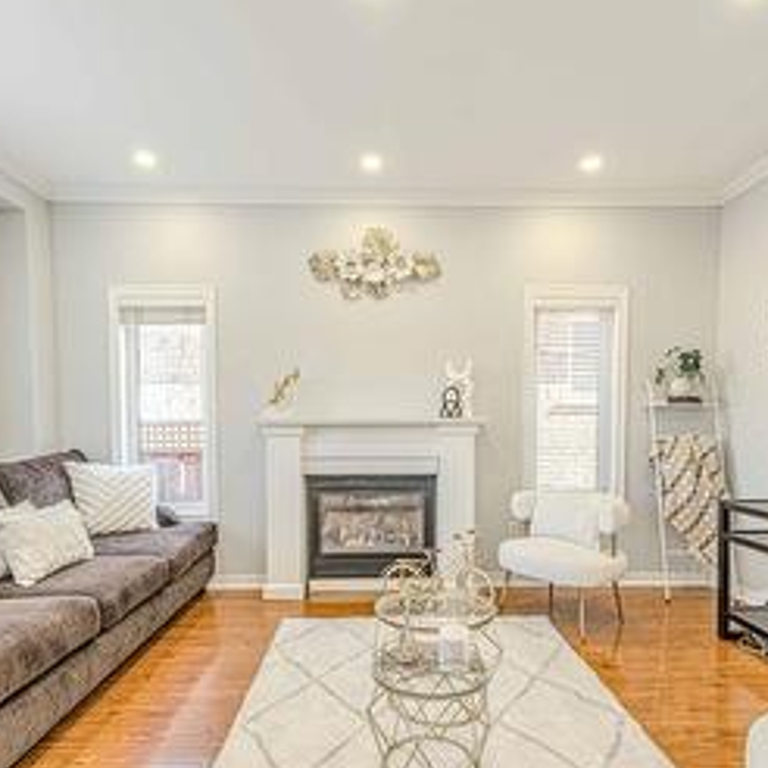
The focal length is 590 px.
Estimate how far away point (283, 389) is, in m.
4.219
